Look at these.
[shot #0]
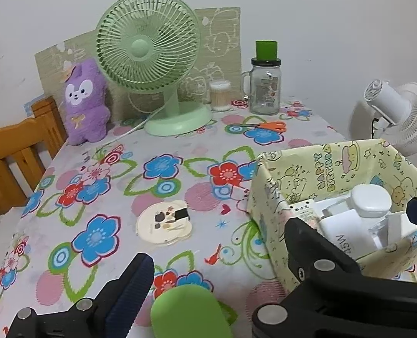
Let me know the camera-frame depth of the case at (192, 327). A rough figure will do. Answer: 7in
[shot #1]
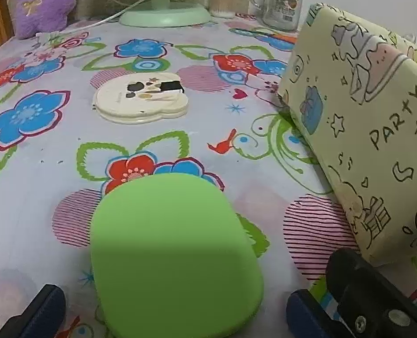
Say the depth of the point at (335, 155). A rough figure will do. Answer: 6in
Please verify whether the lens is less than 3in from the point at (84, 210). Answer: no
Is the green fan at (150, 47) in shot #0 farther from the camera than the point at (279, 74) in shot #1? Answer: yes
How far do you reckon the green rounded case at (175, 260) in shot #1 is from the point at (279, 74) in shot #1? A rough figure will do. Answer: 10in
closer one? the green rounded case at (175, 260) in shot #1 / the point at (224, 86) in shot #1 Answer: the green rounded case at (175, 260) in shot #1
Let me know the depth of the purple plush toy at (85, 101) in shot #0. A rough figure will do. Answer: 21in
